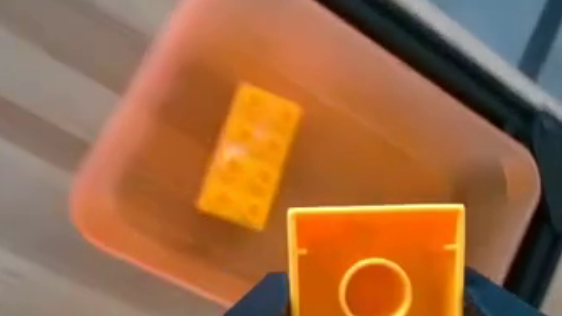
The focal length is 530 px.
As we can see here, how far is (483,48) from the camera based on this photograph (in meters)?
0.328

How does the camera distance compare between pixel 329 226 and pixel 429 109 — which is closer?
pixel 329 226

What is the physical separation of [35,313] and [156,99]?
0.381 feet

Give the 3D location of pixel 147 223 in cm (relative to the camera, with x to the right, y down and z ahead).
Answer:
(-6.5, 3.2, 26.5)

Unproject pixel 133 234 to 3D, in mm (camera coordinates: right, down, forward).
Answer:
(-71, 38, 262)

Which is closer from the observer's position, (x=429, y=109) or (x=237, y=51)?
(x=429, y=109)

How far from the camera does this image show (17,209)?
0.824ft

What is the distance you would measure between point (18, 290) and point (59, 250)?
0.081ft

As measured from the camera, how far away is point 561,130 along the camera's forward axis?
31.5 centimetres

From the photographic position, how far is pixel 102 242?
19.7 centimetres

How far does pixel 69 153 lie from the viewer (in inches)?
10.22

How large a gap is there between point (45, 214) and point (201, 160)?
0.077m

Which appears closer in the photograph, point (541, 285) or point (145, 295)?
point (145, 295)

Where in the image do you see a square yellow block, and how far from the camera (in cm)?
[375,297], 9.3 cm

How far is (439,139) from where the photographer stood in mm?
282

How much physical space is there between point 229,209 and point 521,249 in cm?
18.3

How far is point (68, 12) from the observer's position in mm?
265

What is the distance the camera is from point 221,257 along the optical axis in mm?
274
